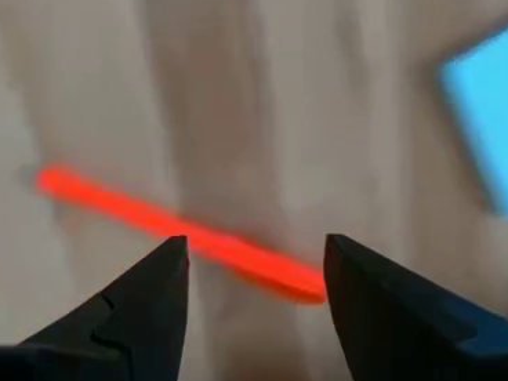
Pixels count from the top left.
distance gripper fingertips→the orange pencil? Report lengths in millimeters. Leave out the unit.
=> 90
